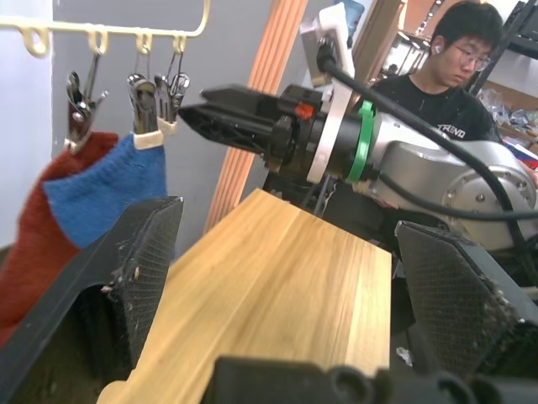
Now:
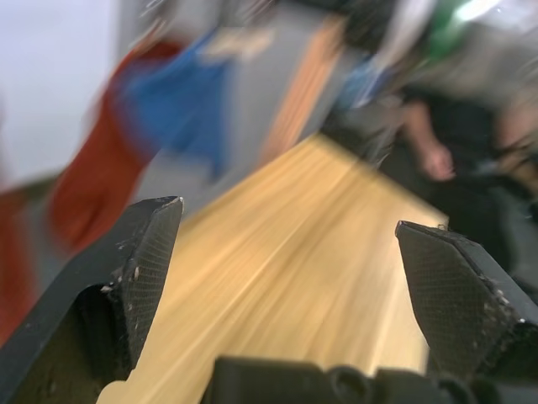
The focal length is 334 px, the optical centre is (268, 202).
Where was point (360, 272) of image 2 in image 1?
[317, 320]
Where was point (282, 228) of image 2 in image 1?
[236, 287]
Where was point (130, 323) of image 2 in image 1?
on the gripper
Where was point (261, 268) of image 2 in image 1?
[218, 334]
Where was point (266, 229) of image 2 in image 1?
[220, 291]
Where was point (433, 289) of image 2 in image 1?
on the gripper
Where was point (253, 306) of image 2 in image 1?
hidden
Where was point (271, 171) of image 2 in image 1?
[221, 228]
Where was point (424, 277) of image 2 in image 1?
on the gripper
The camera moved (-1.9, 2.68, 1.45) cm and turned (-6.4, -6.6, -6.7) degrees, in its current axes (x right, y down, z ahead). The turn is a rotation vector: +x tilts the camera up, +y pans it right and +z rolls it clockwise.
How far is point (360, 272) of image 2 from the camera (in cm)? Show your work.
Same point in image 1: (317, 320)
Lens distortion: small
With the camera's turn undone = (317, 320) rotated by (6.4, 6.6, 6.7) degrees = (343, 289)
Shift in x = 343 - 360 = -17 px
Pixels from centre = 343 - 268 = 75 px
Depth = (focal length · move right - pixels from centre · move ahead) / shift = (334 · (-1.9) - 75 · 1.45) / (-17) = (-634.6 - 108.75) / (-17) = -743.35 / (-17) = 43.7 cm
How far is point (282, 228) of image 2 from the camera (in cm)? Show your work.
Same point in image 1: (236, 287)
Lens distortion: small
With the camera's turn undone = (236, 287) rotated by (6.4, 6.6, 6.7) degrees = (268, 246)
Shift in y = 246 - 228 = 18 px
Pixels from centre = 246 - 202 = 44 px
Depth = (focal length · move down - pixels from centre · move ahead) / shift = (334 · 2.68 - 44 · 1.45) / 18 = (895.12 - 63.8) / 18 = 831.32 / 18 = 46.2 cm
